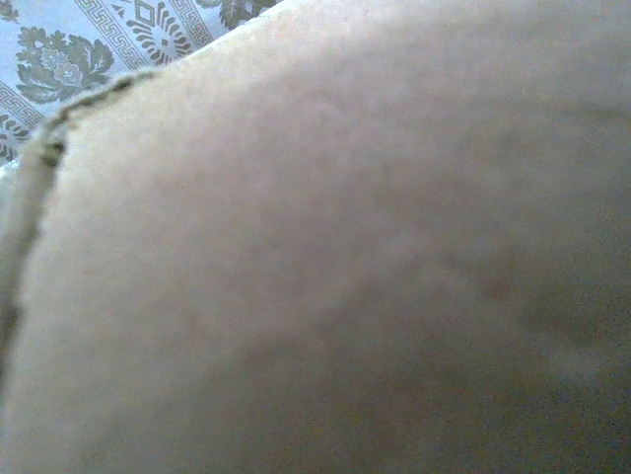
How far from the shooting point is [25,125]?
0.290 m

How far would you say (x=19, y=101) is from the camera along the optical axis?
0.276 meters

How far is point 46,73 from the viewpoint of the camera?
10.69 inches

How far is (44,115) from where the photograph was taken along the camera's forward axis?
291 millimetres

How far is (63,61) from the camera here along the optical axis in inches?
10.65

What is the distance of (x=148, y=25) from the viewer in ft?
0.912

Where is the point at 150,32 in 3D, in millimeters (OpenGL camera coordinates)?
(-125, 152, -282)

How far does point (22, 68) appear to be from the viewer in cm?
26.2

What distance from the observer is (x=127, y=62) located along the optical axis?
0.291m

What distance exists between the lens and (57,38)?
259 millimetres
